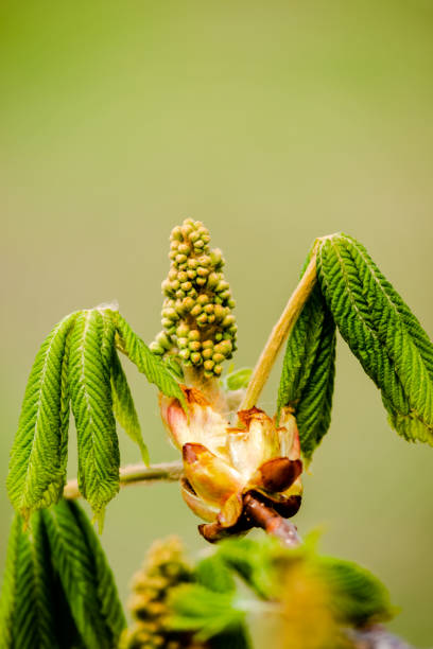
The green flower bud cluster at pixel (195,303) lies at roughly 269 mm from the camera.
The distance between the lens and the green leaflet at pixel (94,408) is 255 mm.
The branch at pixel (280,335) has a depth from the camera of 271 mm.
